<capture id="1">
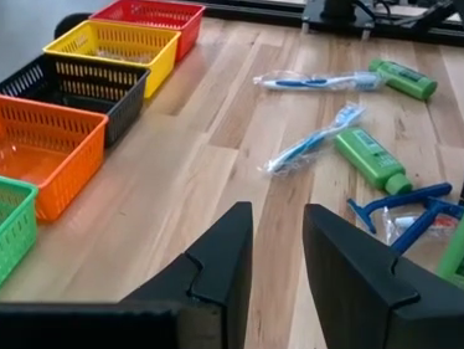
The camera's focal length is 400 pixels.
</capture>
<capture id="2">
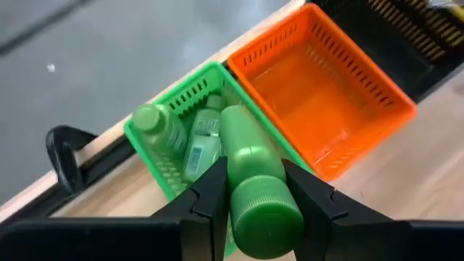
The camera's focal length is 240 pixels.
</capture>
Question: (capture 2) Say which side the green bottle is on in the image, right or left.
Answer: left

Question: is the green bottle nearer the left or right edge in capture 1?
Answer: right

